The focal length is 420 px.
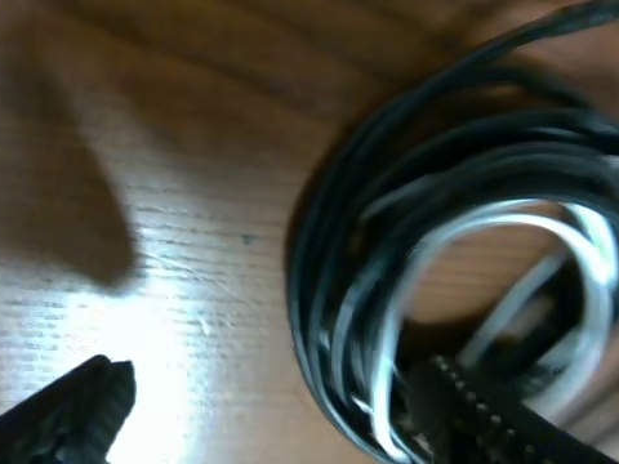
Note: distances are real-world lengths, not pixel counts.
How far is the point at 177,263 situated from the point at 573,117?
0.380 ft

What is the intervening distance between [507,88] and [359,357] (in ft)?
0.291

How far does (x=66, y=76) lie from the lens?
84mm

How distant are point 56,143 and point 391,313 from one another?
0.094 m

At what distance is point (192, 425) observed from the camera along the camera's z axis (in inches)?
5.25

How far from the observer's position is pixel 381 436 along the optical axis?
0.133 m

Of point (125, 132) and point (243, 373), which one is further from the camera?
point (243, 373)

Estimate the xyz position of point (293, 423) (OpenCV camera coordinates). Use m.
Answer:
(-0.006, 0.068, 0.149)

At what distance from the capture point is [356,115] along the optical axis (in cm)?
11.1

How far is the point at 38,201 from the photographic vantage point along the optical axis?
0.300 ft

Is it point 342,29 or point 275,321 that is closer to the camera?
point 342,29

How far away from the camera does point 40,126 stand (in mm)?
86

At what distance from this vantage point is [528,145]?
11.8 cm

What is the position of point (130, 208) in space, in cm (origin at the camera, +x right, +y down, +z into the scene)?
(-4.4, -0.6, 9.9)

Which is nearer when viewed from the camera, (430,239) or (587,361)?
(430,239)

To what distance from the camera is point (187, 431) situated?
5.26 inches

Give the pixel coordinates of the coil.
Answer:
(439, 258)

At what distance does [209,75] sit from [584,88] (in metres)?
0.113
